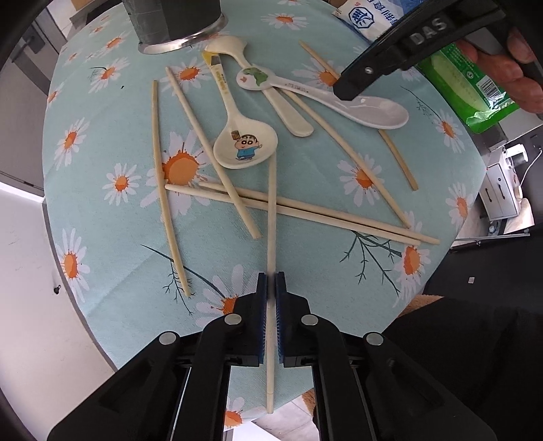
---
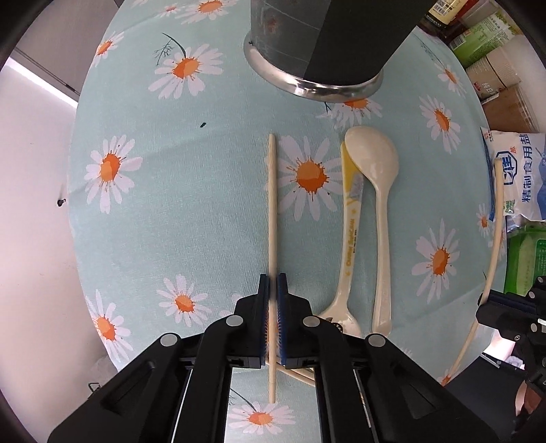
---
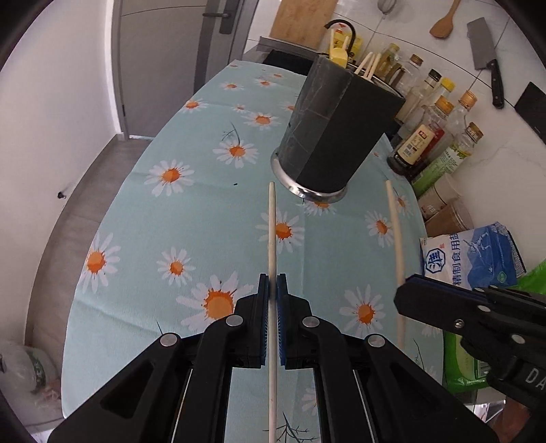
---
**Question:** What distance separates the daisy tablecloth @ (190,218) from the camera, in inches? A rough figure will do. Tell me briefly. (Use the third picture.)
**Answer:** Estimated at 8 inches.

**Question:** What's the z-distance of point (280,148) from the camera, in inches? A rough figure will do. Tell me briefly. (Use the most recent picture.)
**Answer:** Somewhere near 10 inches.

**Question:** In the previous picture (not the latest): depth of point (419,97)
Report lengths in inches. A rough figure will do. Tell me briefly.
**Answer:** Maybe 5 inches.

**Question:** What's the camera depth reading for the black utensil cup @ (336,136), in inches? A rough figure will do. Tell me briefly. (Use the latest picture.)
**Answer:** 8 inches or so.

